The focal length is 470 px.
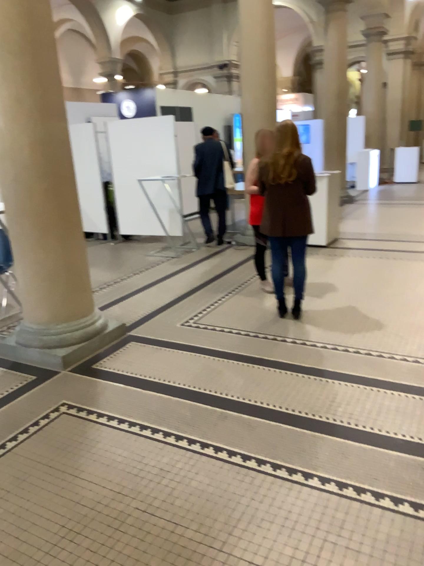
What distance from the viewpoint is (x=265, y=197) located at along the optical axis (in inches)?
156

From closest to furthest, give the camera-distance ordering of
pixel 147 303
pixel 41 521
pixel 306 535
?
pixel 306 535 → pixel 41 521 → pixel 147 303

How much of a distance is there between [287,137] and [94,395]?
7.96 feet

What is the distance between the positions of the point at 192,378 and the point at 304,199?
1724 mm

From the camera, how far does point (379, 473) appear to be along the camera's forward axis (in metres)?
2.22

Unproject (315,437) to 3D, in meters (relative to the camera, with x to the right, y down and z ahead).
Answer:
(0.55, 0.83, 2.51)

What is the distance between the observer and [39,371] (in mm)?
3447

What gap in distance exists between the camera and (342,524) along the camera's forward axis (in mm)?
1950

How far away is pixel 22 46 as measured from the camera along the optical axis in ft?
10.1

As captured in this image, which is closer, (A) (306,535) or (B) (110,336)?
(A) (306,535)

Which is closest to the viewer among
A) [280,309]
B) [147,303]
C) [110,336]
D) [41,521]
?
[41,521]

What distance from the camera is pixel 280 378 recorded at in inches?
125

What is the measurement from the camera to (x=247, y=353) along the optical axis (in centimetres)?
357

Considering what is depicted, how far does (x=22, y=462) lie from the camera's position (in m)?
2.46

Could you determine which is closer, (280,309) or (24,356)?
(24,356)

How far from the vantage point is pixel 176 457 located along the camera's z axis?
2.43 meters

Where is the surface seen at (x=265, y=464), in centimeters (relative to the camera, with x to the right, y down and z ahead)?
(26, 90, 234)

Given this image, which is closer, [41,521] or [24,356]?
[41,521]

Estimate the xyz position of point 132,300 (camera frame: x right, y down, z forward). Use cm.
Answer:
(-81, 20, 480)

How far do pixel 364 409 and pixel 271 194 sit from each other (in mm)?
1886

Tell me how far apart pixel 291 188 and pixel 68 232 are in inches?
69.6

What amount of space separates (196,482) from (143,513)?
29 centimetres

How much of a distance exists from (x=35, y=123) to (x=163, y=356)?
1.86 metres
